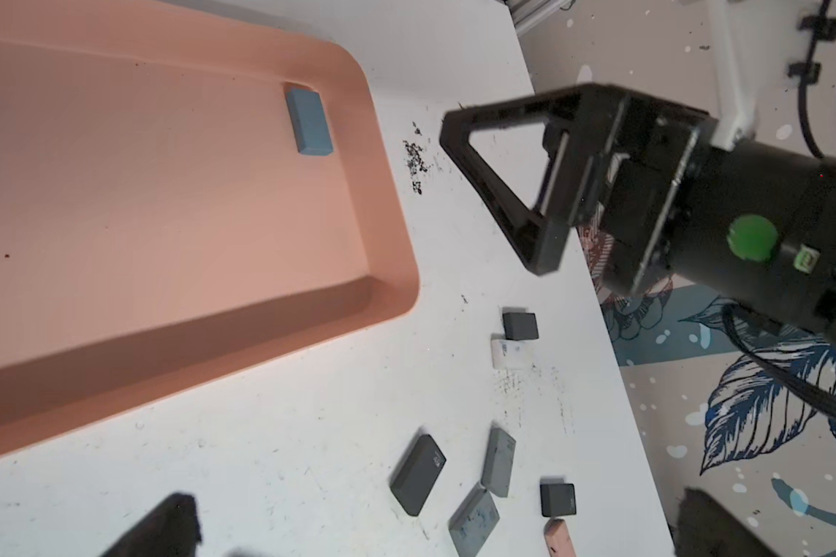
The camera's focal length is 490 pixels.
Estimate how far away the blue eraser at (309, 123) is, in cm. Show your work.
Physical span ≈ 4.8 cm
Opposite edges: (300, 87), (317, 155)
Apparent span = sqrt((317 - 300)^2 + (155 - 87)^2) = 70 px
Depth = focal length * physical span / apparent span = 490 * 4.8 / 70 = 33.6 cm
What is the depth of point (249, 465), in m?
0.270
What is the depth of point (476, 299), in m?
0.457
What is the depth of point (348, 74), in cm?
36.4
